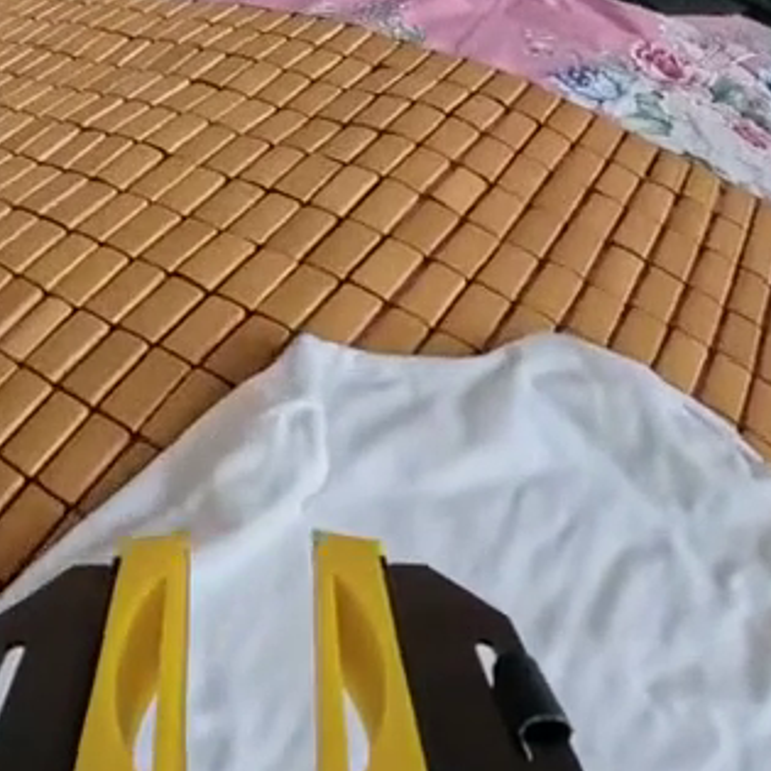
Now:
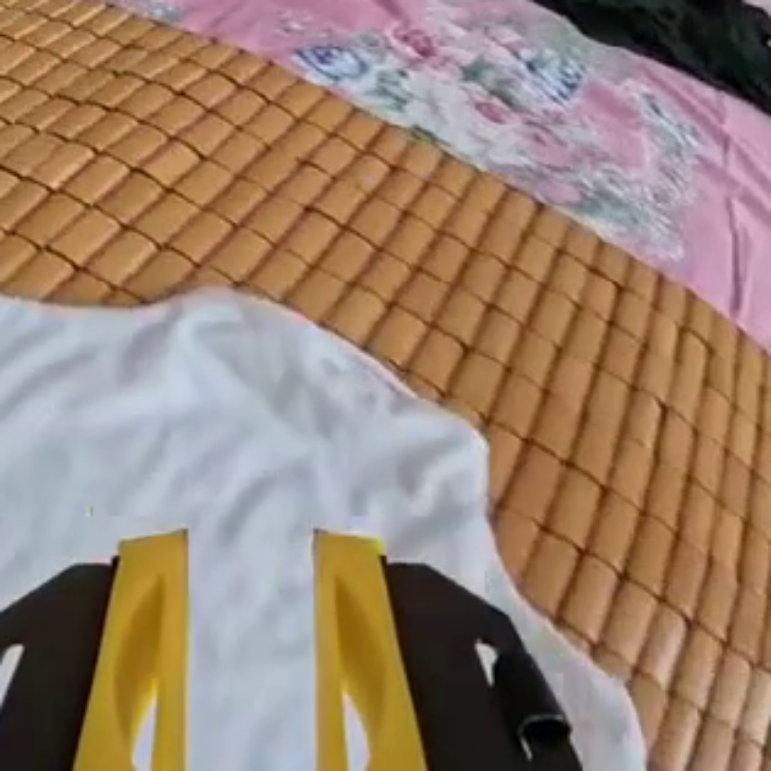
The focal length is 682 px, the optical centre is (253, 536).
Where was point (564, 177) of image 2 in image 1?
out of view
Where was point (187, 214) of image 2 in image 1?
[488, 246]
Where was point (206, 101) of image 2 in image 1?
[479, 123]
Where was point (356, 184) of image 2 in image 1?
[648, 215]
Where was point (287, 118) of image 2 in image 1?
[563, 142]
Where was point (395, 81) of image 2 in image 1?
[654, 104]
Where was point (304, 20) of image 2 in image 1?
[548, 40]
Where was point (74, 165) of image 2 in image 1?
[358, 190]
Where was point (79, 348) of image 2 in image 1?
[412, 400]
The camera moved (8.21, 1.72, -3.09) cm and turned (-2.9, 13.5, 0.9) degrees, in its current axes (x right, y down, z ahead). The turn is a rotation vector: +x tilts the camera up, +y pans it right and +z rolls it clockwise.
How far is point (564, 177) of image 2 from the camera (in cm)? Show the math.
In image 1: out of view, so can't triangulate
Depth by eye ~ 45.1 cm
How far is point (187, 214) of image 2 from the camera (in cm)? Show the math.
In image 1: (488, 246)
Lens distortion: too large to triangulate
Depth by eye ~ 37.1 cm
